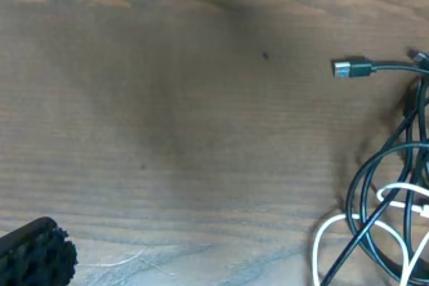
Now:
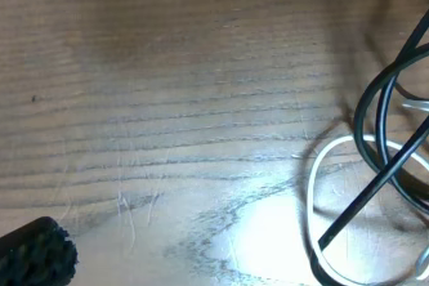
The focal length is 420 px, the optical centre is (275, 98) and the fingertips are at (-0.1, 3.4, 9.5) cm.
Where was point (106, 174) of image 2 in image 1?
[176, 225]
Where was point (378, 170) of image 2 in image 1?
[358, 232]
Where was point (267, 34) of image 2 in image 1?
[293, 144]
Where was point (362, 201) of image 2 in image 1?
[347, 252]
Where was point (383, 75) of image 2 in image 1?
[364, 166]
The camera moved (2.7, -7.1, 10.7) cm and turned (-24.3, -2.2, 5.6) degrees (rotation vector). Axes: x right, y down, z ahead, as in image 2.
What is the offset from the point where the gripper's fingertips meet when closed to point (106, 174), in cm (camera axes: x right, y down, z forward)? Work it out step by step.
In image 1: (176, 225)
Lens distortion: small
With the camera's turn undone = (176, 225) rotated by (24.3, 2.2, -5.6) degrees = (200, 51)
Disparity in y = 51 − 174 = -123 px
Pixels from centre = 51 − 98 = -47 px
Depth = (focal length × move down − pixels from centre × move ahead) / disparity = (420 × (-7.1) − (-47) × 10.7) / (-123) = (-2982 − (-502.9)) / (-123) = -2479.1 / (-123) = 20.2 cm
Right of the camera = (x − centre x) × depth / focal length = (106 − 275) × 20.2 / 420 = -8.1 cm
Down from the camera = (y − centre y) × depth / focal length = (174 − 98) × 20.2 / 420 = 3.7 cm
Offset = (right, down, depth) − fingertips = (-8.1, 3.7, 20.2) − (-0.1, 3.4, 9.5) = (-8.0, 0.3, 10.7) cm
If I closed now, would that point be between the fingertips? no
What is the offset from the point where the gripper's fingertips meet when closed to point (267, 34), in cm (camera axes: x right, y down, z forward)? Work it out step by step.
In image 1: (293, 144)
Lens distortion: small
With the camera's turn undone = (293, 144) rotated by (24.3, 2.2, -5.6) degrees = (306, -42)
Disparity in y = -42 − 34 = -76 px
Pixels from centre = -42 − 98 = -140 px
Depth = (focal length × move down − pixels from centre × move ahead) / disparity = (420 × (-7.1) − (-140) × 10.7) / (-76) = (-2982 − (-1498)) / (-76) = -1484 / (-76) = 19.5 cm
Right of the camera = (x − centre x) × depth / focal length = (267 − 275) × 19.5 / 420 = -0.4 cm
Down from the camera = (y − centre y) × depth / focal length = (34 − 98) × 19.5 / 420 = -3.0 cm
Offset = (right, down, depth) − fingertips = (-0.4, -3.0, 19.5) − (-0.1, 3.4, 9.5) = (-0.3, -6.4, 10.0) cm
If I closed now, would that point be between the fingertips? no
